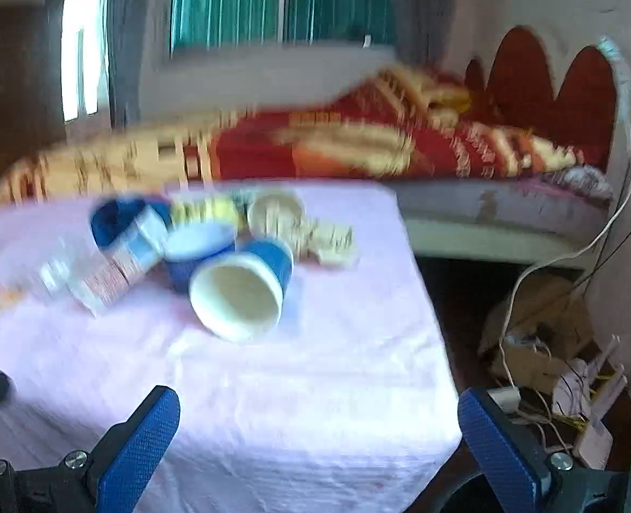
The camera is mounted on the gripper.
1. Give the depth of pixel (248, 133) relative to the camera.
71.5cm
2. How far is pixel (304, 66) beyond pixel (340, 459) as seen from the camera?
167.9cm
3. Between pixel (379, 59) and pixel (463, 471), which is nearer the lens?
pixel (463, 471)
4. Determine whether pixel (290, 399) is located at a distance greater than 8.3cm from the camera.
yep
